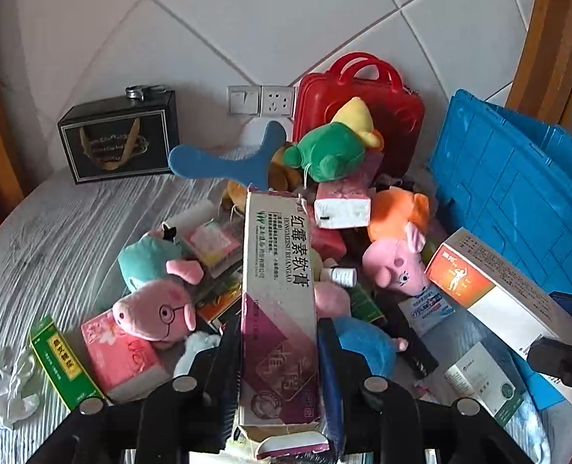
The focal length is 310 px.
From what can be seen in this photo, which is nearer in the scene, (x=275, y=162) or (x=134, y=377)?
(x=134, y=377)

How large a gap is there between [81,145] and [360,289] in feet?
2.204

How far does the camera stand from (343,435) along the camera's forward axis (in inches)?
2.58

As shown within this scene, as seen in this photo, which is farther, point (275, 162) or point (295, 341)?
point (275, 162)

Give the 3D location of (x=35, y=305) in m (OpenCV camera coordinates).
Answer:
(-0.448, 0.126, 0.413)

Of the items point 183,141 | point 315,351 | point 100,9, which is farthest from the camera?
point 183,141

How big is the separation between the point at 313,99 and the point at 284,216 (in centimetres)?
55.3

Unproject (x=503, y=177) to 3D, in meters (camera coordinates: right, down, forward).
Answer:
(0.352, -0.092, 0.408)

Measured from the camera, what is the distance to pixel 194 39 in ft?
1.970

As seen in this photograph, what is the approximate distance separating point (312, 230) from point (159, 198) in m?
0.358

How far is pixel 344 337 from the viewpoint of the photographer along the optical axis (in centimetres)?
35.7

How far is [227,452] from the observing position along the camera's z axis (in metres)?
0.277

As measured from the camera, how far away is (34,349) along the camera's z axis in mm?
312

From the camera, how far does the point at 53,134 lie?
658 mm

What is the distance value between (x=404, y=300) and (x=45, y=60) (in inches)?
38.22

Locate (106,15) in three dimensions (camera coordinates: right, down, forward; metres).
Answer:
(-0.406, -0.509, 0.498)

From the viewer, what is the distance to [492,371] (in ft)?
1.229

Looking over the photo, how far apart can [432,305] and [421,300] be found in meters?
0.022

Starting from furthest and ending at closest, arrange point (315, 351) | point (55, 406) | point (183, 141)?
point (183, 141)
point (55, 406)
point (315, 351)

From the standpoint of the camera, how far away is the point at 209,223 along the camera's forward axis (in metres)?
0.535

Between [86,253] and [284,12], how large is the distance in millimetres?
676

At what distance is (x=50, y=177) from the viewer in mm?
685
